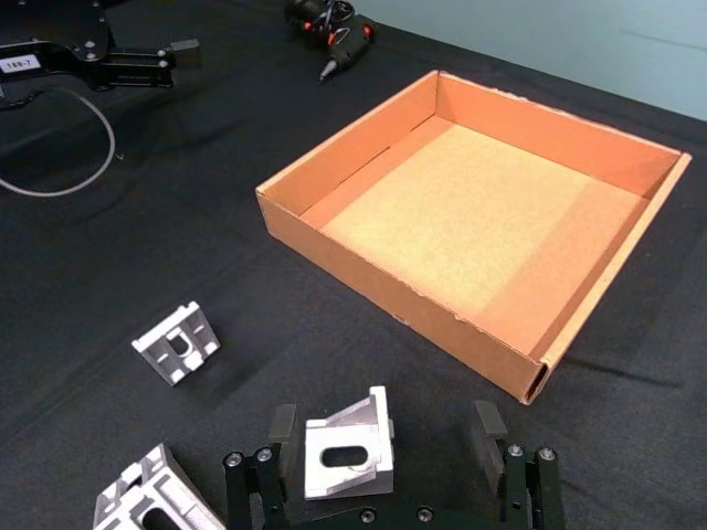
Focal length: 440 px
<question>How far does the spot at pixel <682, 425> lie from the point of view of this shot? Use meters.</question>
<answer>The depth is 0.208 meters.</answer>
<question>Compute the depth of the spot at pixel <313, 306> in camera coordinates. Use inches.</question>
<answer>Close to 10.5 inches.</answer>
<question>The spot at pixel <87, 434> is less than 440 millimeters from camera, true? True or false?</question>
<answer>true</answer>
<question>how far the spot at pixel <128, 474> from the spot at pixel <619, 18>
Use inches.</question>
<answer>~29.9 inches</answer>
